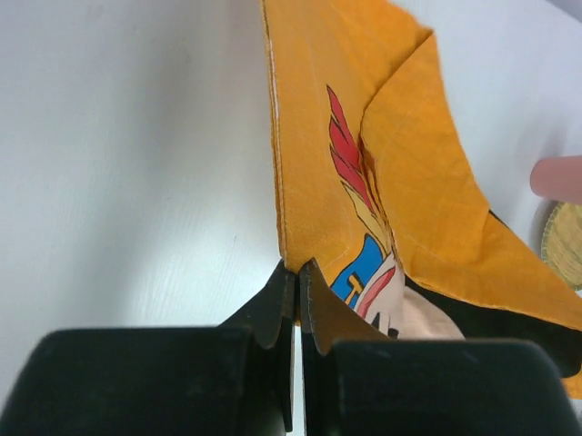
| deeper object, pixel (73, 171) vs pixel (485, 64) | pixel (485, 64) |
| distance between pixel (251, 195) and pixel (67, 166) | 19 cm |
| camera-to-pixel (251, 195) distance | 41 cm |
| distance camera to pixel (175, 13) | 35 cm |
| depth at pixel (234, 224) | 41 cm |
| pixel (361, 26) / pixel (485, 64) distance | 19 cm |
